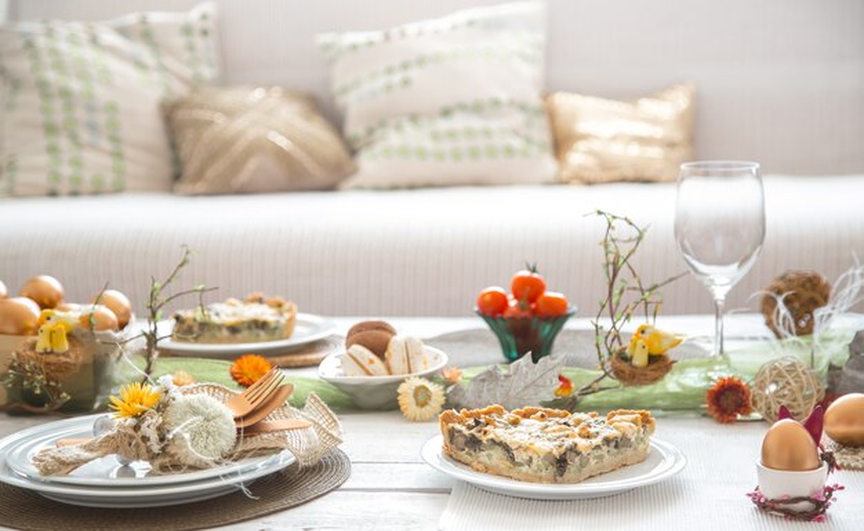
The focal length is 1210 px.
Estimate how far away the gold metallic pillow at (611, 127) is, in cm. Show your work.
Edges: (552, 140), (694, 132)
Physical span ≈ 37.2 cm
Span in the image = sqrt((694 - 552)^2 + (140 - 132)^2) = 142 px
Distance = focal length * physical span / span in the image = 1210 * 37.2 / 142 = 317.0 cm
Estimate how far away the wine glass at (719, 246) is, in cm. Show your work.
Edges: (719, 160), (719, 356)
Physical span ≈ 20.8 cm
Span in the image = 356 - 160 = 196 px
Distance = focal length * physical span / span in the image = 1210 * 20.8 / 196 = 128.4 cm
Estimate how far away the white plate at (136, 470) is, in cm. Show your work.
Edges: (5, 457), (293, 457)
Physical span ≈ 23.1 cm
Span in the image = 293 - 5 = 288 px
Distance = focal length * physical span / span in the image = 1210 * 23.1 / 288 = 97.1 cm
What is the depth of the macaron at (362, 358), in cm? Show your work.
Edges: (342, 363), (385, 363)
Physical span ≈ 4.5 cm
Span in the image = 385 - 342 = 43 px
Distance = focal length * physical span / span in the image = 1210 * 4.5 / 43 = 126.6 cm
